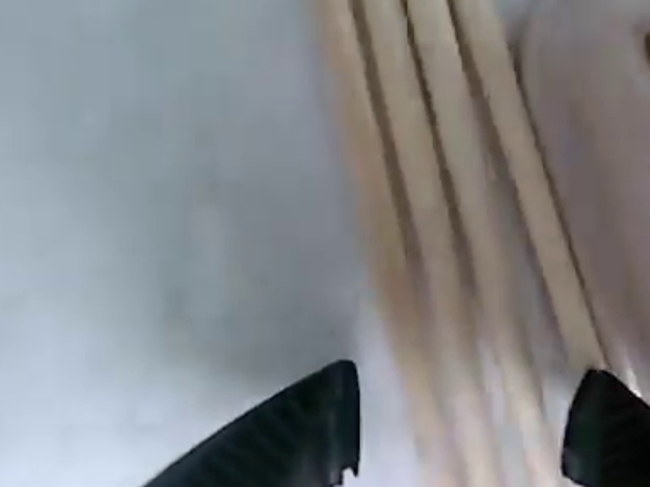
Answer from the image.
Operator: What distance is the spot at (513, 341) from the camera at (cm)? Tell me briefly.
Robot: Relative to the camera, the spot at (513, 341) sits at a depth of 13.7 cm.
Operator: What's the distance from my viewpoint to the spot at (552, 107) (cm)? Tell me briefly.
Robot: In this image, the depth of the spot at (552, 107) is roughly 12.9 cm.
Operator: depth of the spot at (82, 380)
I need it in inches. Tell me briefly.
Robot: The depth of the spot at (82, 380) is 5.3 in.
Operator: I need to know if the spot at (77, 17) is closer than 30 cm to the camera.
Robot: Yes
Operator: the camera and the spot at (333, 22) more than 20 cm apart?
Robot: No
